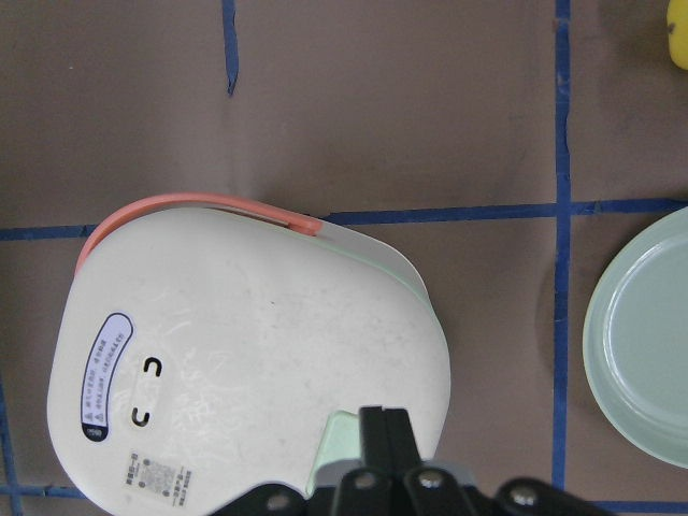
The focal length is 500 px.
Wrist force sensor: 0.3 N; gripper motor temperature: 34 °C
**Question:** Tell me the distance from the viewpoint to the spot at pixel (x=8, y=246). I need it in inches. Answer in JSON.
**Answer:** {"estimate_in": 16.7}

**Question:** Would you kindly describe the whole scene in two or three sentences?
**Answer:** A rounded white object with a coral handle and some printed labels sits on a brown surface divided by strips of blue tape. A pale green round plate is partly visible on the right, and a bit of something yellow shows in the top right corner. Part of a black gripper can be seen at the bottom.

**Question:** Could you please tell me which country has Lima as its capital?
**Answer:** Peru

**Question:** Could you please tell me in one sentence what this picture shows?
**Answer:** A black gripper is over a rounded white object with a coral-coloured handle, beside a pale green plate on a brown surface marked with blue tape.

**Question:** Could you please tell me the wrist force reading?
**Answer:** 0.3 N

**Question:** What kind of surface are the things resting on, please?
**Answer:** A brown surface with blue tape lines

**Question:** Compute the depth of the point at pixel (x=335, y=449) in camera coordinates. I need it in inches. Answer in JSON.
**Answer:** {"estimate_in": 8.5}

